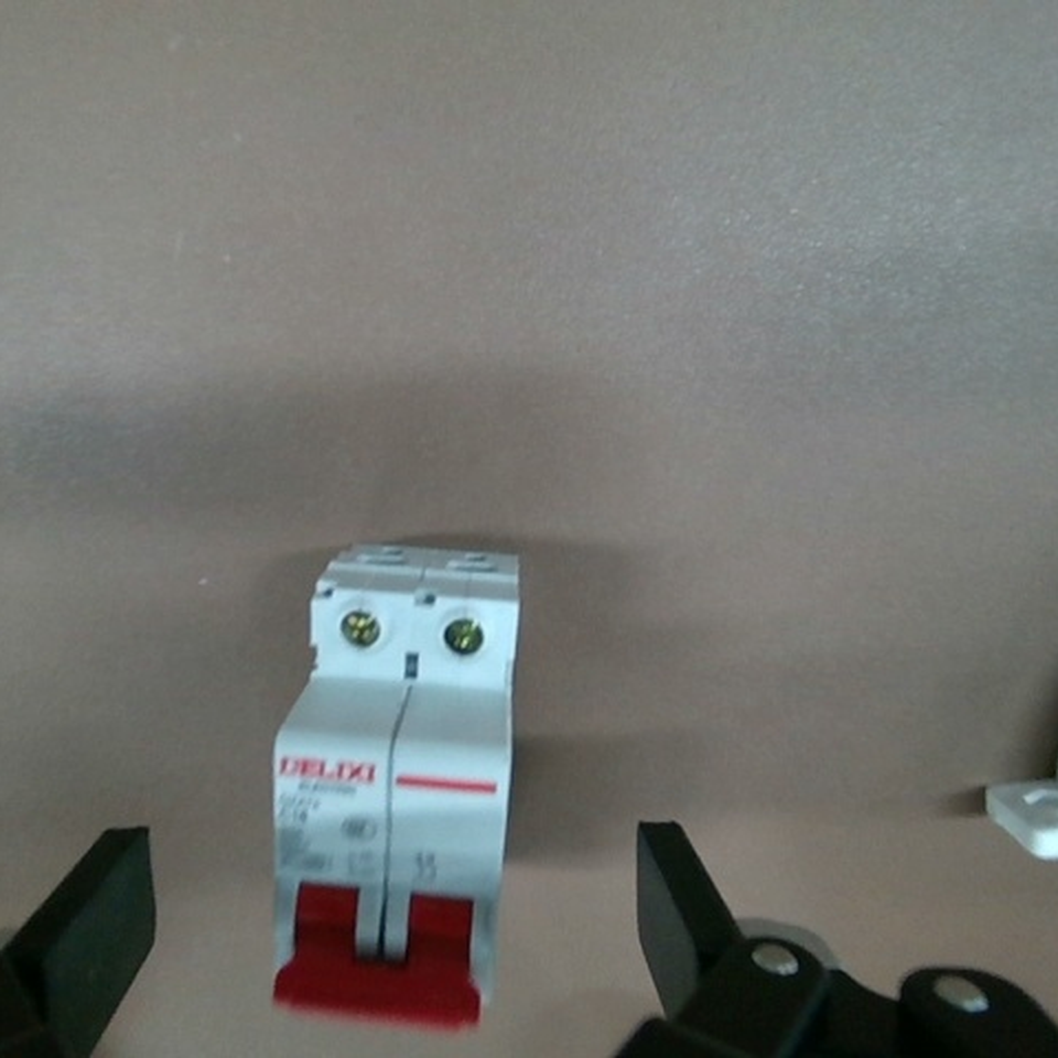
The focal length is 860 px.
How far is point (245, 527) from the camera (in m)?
0.189
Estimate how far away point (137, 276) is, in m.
0.179
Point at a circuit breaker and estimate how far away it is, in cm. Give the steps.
Location: (397, 838)
Edge pixels: (271, 772), (511, 793)
Size in the image = sqrt((511 - 271)^2 + (793 - 772)^2) = 241 px
Actual size: about 3.6 cm
Depth = focal length * actual size / size in the image = 860 * 3.6 / 241 = 12.8 cm
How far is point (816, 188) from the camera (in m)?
0.165
